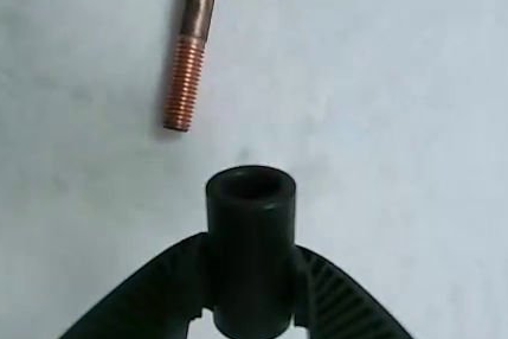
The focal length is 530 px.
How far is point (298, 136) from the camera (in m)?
0.18
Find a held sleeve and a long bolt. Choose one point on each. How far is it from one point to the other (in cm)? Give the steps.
Held sleeve: pixel (252, 209), depth ≈ 11.5 cm
Long bolt: pixel (197, 20), depth ≈ 17.1 cm
Gap across the image ≈ 6.1 cm
Depth gap = 17.1 - 11.5 = 5.6 cm
Straight-line distance = √(gap across the image² + depth gap²) = √(6.1² + 5.6²) = 8.3 cm
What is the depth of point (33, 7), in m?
0.18
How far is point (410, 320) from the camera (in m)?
0.18
